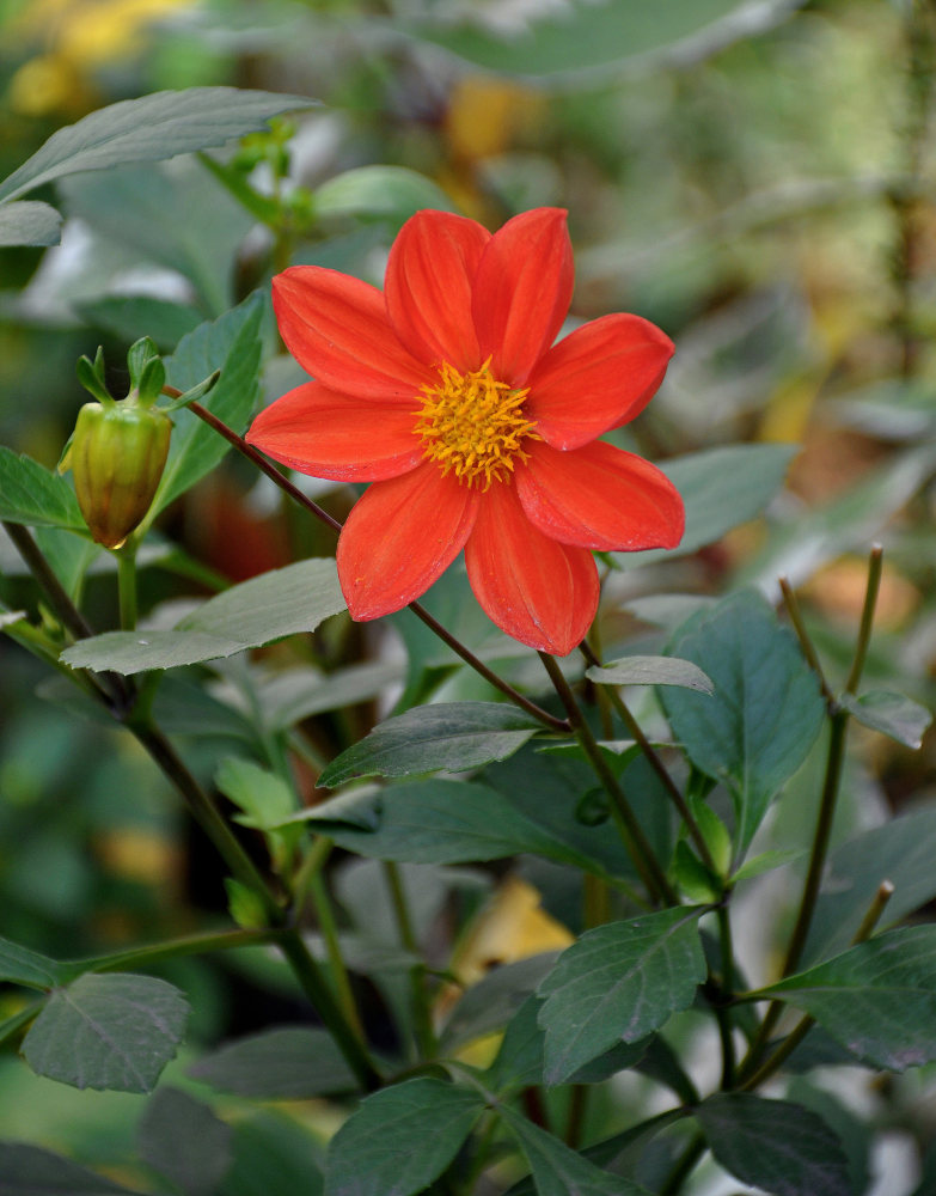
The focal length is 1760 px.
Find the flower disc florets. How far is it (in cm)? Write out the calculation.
Position in the image: (473, 425)
Endpoints: (439, 370), (508, 477)
Apparent size = sqrt((508 - 439)**2 + (477 - 370)**2) = 127 px
Real size ~ 2.1 cm
Depth = focal length * real size / apparent size = 1760 * 2.1 / 127 = 29.1 cm
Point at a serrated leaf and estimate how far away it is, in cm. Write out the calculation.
Position in the image: (438, 824)
Endpoints: (297, 815), (603, 867)
Apparent size = sqrt((603 - 297)**2 + (867 - 815)**2) = 310 px
Real size ~ 5.6 cm
Depth = focal length * real size / apparent size = 1760 * 5.6 / 310 = 31.8 cm
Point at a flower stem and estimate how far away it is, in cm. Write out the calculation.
Position in the image: (825, 810)
Endpoints: (750, 1072), (879, 544)
Apparent size = sqrt((879 - 750)**2 + (1072 - 544)**2) = 544 px
Real size ~ 9.7 cm
Depth = focal length * real size / apparent size = 1760 * 9.7 / 544 = 31.4 cm
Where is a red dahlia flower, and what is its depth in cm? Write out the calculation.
Position in the image: (473, 423)
Endpoints: (312, 266), (595, 610)
Apparent size = sqrt((595 - 312)**2 + (610 - 266)**2) = 445 px
Real size ~ 7.2 cm
Depth = focal length * real size / apparent size = 1760 * 7.2 / 445 = 28.5 cm
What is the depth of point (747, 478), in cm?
37.1
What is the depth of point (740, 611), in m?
0.324
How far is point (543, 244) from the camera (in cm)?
27.2
